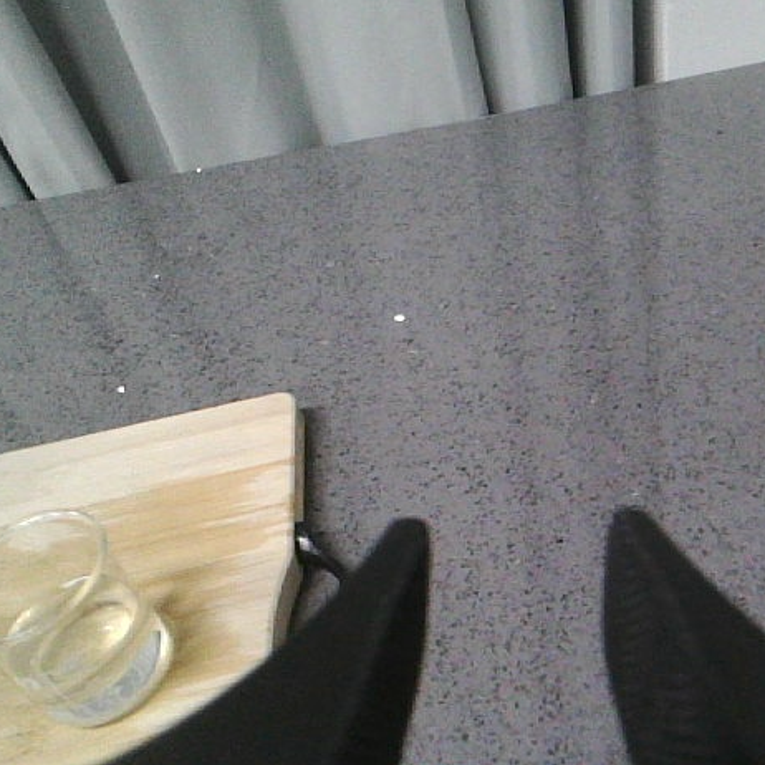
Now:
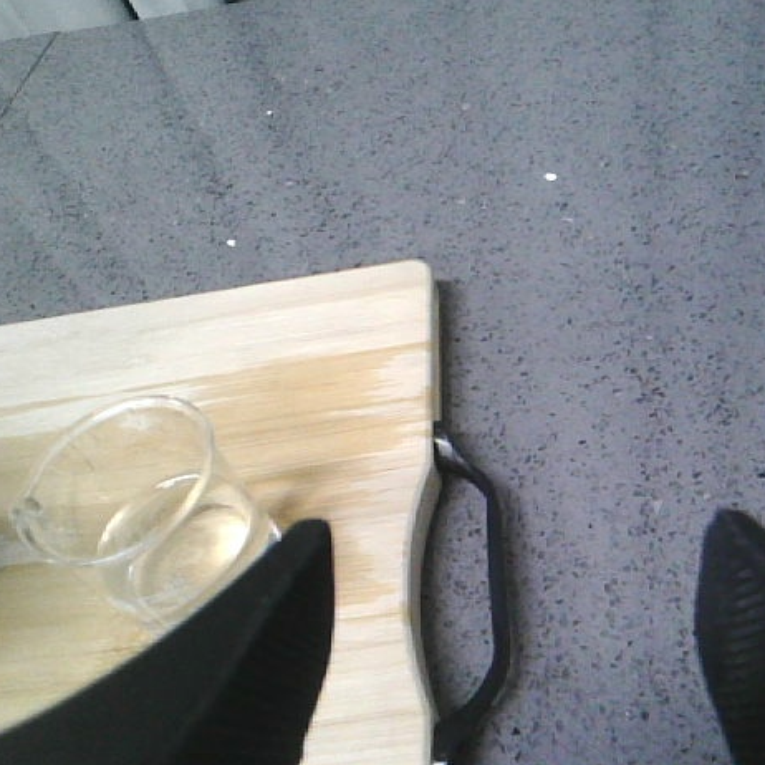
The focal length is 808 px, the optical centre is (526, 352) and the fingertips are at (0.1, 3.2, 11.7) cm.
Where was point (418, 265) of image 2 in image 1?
[284, 396]
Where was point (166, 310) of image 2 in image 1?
[60, 450]
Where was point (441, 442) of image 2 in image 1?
[302, 540]
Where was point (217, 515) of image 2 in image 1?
[108, 611]
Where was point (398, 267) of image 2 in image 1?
[267, 399]
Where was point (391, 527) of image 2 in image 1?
[257, 610]
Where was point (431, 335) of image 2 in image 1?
[294, 452]
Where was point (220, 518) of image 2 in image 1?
[110, 613]
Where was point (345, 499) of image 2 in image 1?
[218, 591]
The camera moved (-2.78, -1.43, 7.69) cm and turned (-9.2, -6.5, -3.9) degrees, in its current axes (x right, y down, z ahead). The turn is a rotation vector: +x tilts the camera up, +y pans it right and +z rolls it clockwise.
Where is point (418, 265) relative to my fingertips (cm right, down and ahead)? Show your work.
In image 1: (284, 396)
Lens distortion: small
Without the rotation = (284, 396) rotated by (9.2, 6.5, 3.9) degrees = (382, 253)
Parallax in x = 382 - 418 = -36 px
Pixels from centre = 382 - 526 = -144 px
Depth = (focal length * move right - pixels from centre * move ahead) / parallax = (808 * (-2.78) - (-144) * 7.69) / (-36) = (-2246.24 - (-1107.36)) / (-36) = -1138.88 / (-36) = 31.6 cm
Right of the camera = (x - centre x) * depth / focal length = (418 - 526) * 31.6 / 808 = -4.2 cm
Down from the camera = (y - centre y) * depth / focal length = (265 - 352) * 31.6 / 808 = -3.4 cm
Offset = (right, down, depth) - fingertips = (-4.2, -3.4, 31.6) - (0.1, 3.2, 11.7) = (-4.3, -6.6, 19.9) cm
Between the fingers? no
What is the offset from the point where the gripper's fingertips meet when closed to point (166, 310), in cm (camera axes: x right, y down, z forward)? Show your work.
In image 1: (60, 450)
Lens distortion: small, but there's too little parallax to triangulate reliably
Estimated depth ≈ 33.2 cm
Right of the camera ≈ -14.6 cm
Down from the camera ≈ -1.7 cm
Offset = (right, down, depth) - fingertips = (-14.6, -1.7, 33.2) - (0.1, 3.2, 11.7) = (-14.7, -4.9, 21.5) cm
Between the fingers? no
